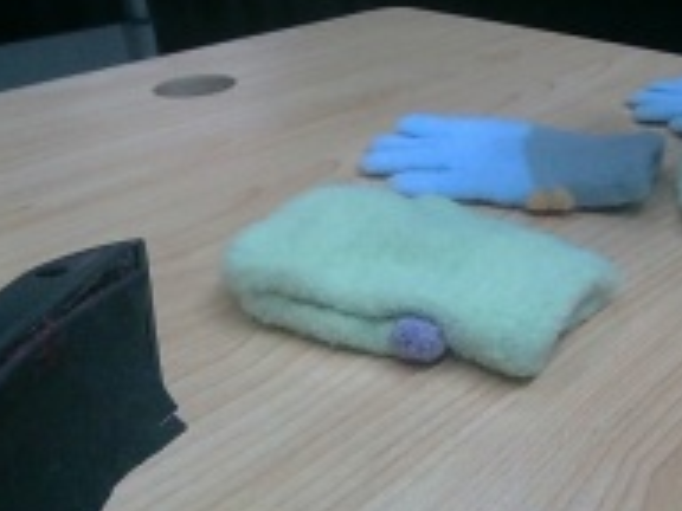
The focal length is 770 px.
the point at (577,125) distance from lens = 37.6 centimetres
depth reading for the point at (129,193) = 34.2 centimetres
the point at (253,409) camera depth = 20.9 centimetres
